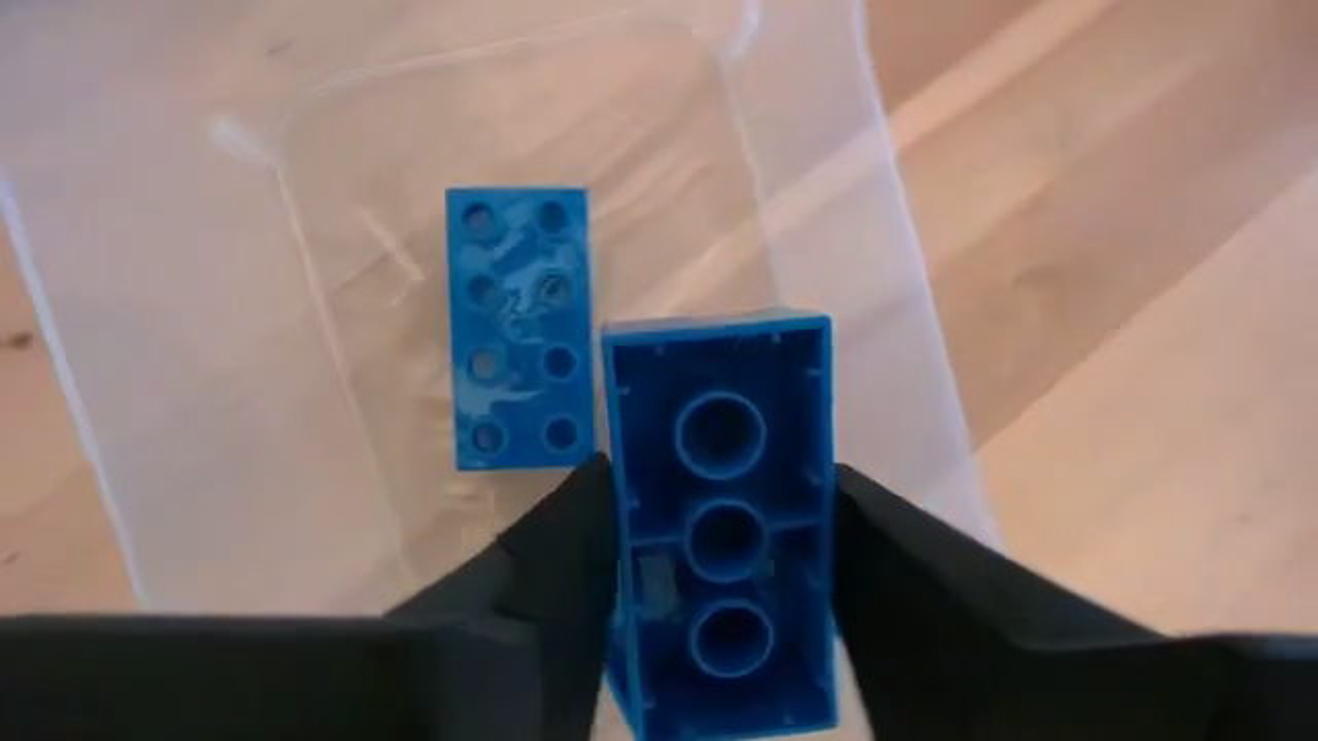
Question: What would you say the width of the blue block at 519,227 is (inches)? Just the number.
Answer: 1.4

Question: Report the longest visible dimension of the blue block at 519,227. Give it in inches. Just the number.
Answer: 2.9

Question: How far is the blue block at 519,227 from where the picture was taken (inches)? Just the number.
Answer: 7.0

